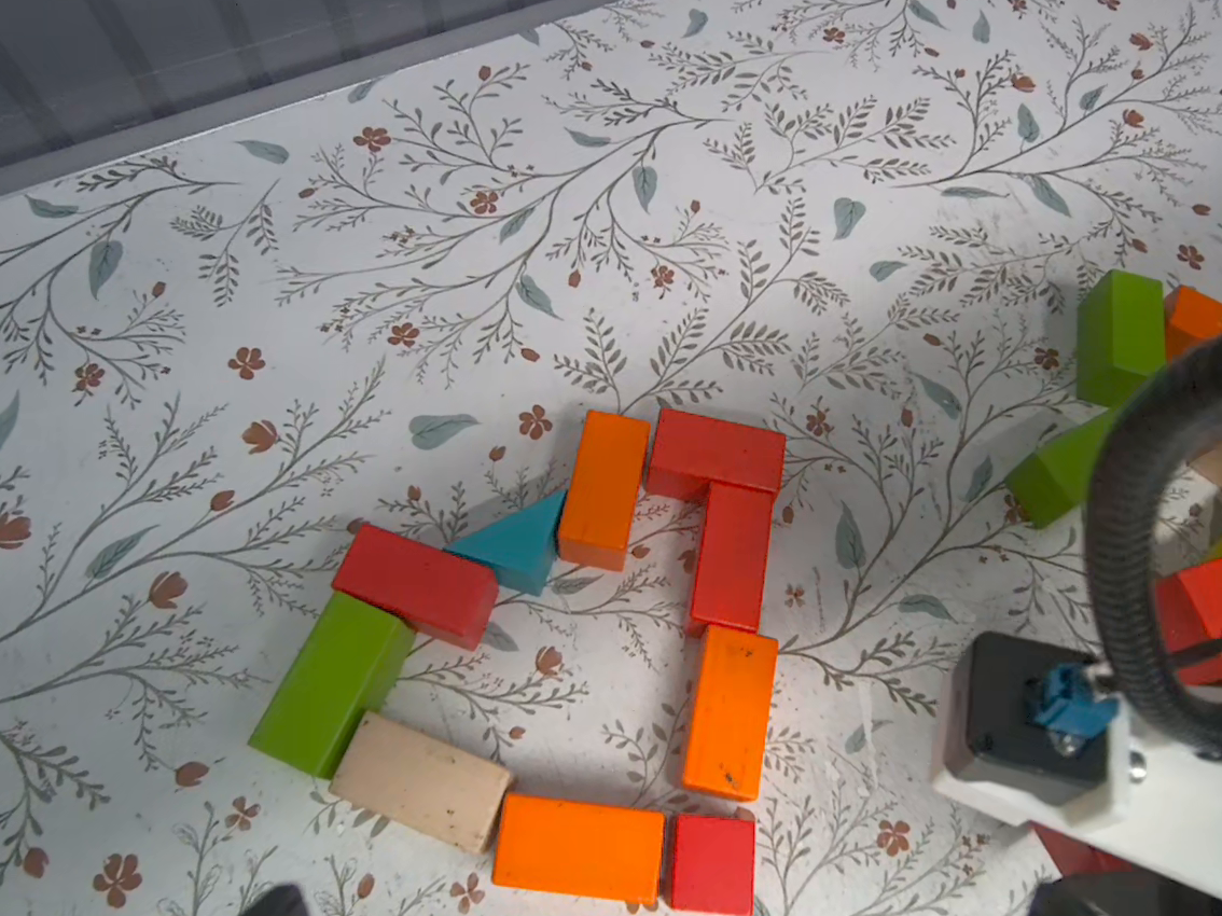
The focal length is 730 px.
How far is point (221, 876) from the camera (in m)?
0.273
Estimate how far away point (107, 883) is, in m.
0.269
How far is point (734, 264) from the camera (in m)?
0.400
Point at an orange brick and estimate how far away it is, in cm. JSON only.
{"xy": [739, 660], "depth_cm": 28.9}
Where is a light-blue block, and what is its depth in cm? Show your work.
Pixel: (516, 547)
Edges: (505, 518), (541, 592)
Size in pixels = sqrt((541 - 505)^2 + (592 - 518)^2) = 82 px
True size: about 3.3 cm
Depth = focal length * true size / size in pixels = 730 * 3.3 / 82 = 29.4 cm
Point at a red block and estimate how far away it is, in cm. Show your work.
Pixel: (422, 583)
Edges: (346, 556), (490, 613)
Size in pixels = sqrt((490 - 346)^2 + (613 - 556)^2) = 155 px
True size: about 6.2 cm
Depth = focal length * true size / size in pixels = 730 * 6.2 / 155 = 29.2 cm
